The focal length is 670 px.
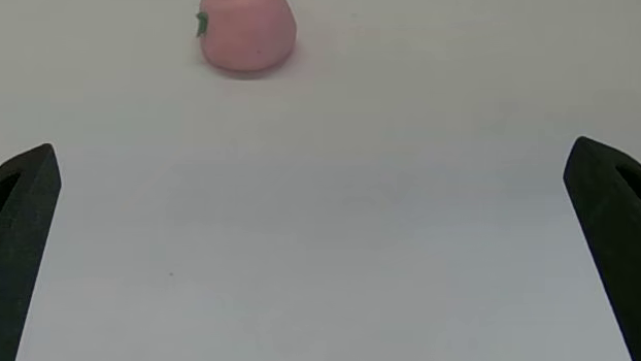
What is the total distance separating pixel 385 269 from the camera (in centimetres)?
31.3

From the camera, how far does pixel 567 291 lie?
1.028 ft

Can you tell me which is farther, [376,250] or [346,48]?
[346,48]

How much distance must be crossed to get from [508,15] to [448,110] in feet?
0.414

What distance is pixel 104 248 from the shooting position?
30.8 centimetres

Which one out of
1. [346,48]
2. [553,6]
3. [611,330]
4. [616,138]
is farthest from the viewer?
[553,6]

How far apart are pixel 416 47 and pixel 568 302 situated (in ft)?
0.673

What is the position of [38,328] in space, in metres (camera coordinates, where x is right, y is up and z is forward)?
(-0.121, -0.064, 0.273)

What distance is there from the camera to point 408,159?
1.213 feet

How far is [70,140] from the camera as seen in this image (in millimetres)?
360

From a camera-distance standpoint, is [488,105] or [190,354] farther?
[488,105]

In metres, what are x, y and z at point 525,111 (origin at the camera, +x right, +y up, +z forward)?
(0.119, 0.040, 0.407)

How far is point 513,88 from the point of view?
1.390ft

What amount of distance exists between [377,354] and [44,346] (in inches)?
5.51

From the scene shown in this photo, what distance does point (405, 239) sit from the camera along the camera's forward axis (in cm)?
32.8

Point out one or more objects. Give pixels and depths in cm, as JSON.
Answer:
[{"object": "peach", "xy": [245, 26], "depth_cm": 39.7}]

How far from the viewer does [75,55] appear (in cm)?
41.8

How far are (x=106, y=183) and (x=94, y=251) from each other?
0.046 m
